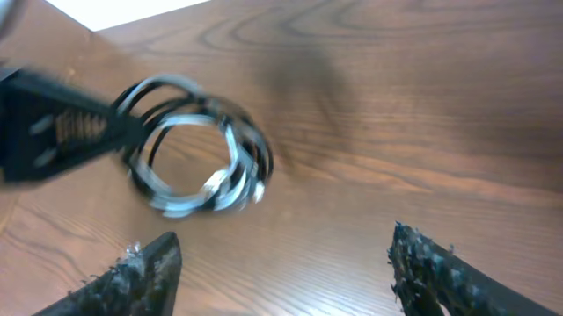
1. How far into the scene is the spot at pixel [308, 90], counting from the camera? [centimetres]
41 cm
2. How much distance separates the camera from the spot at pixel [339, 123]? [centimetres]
37 cm
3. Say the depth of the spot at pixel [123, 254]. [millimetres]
492 mm
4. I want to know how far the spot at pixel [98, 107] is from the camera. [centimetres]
19 cm
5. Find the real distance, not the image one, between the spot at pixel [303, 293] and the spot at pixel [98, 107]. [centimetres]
28 cm
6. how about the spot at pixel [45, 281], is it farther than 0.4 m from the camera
yes
